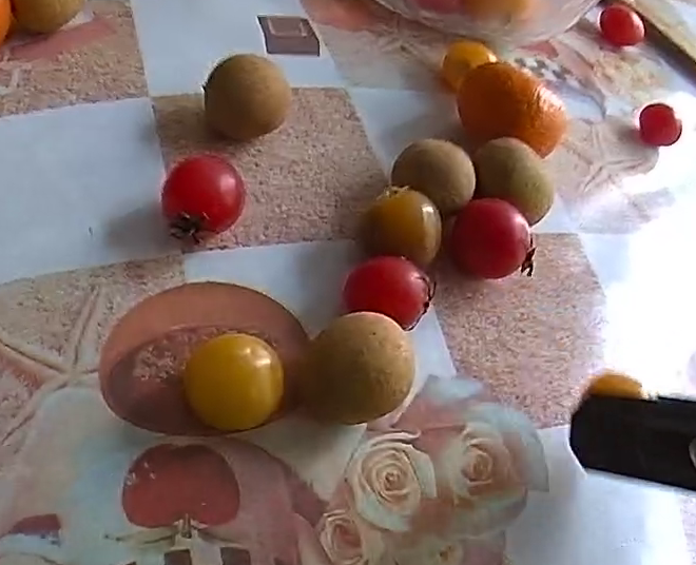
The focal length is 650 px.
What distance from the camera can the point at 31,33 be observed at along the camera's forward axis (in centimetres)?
20.1

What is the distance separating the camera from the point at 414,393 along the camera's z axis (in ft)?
0.55

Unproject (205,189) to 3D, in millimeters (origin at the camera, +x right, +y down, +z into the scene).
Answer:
(-35, -24, 161)

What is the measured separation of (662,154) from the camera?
26.6 centimetres

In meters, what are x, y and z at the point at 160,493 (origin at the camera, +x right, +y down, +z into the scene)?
(-0.042, 0.046, 0.135)

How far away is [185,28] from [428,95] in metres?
0.09

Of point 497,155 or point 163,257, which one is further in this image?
point 497,155

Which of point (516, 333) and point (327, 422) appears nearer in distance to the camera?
point (327, 422)

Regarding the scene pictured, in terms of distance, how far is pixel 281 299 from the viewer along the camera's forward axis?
6.69 inches

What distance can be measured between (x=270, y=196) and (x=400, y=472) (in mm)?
86

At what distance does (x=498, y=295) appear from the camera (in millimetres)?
192

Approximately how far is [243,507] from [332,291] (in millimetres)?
64

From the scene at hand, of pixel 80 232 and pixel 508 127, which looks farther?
pixel 508 127

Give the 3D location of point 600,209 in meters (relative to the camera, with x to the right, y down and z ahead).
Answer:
(0.093, -0.031, 0.229)

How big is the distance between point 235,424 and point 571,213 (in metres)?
0.14

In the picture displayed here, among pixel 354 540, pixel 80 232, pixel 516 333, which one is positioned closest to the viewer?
pixel 354 540

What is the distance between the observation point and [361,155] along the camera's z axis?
0.21 meters

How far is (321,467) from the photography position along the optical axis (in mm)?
149

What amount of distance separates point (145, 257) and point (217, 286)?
2.1 cm

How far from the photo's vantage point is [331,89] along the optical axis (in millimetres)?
220

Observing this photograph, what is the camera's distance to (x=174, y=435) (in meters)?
0.14

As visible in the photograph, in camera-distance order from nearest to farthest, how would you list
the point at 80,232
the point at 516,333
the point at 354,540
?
the point at 354,540 → the point at 80,232 → the point at 516,333

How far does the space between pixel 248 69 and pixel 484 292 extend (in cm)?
9.4
